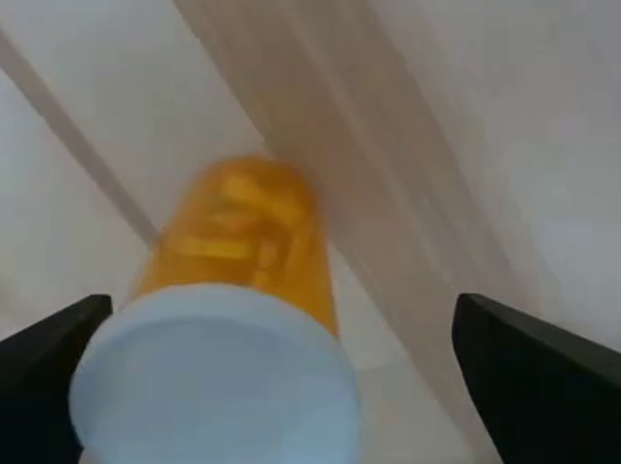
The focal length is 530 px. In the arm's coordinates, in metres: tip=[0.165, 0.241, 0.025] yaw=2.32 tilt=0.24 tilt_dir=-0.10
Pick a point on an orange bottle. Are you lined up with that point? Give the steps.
Orange bottle: pixel (229, 345)
Spot straight below the gripper: (288, 316)
Error right in the image ≈ -0.006 m
Error up in the image ≈ 0.017 m, after correcting for the viewing angle (in raw pixels, the point is below the landing spot)
Image right, in the arm's axes = (cos(yaw), sin(yaw)) = (cos(2.32), sin(2.32)) = (-0.681, 0.732)
Image up, in the arm's axes = (-sin(yaw), cos(yaw)) = (-0.732, -0.681)
Move = error right × image right + error up × image up = -0.006 × (-0.681, 0.732) + 0.017 × (-0.732, -0.681) = (-0.008, -0.016) m
Goal = tip + move = (0.165, 0.241) + (-0.008, -0.016) = (0.157, 0.225) m
Distance to move = √((-0.008)² + (-0.016)²) = 0.018 m
Lined up (within 0.02 m)? 0.018 < 0.02, so yes
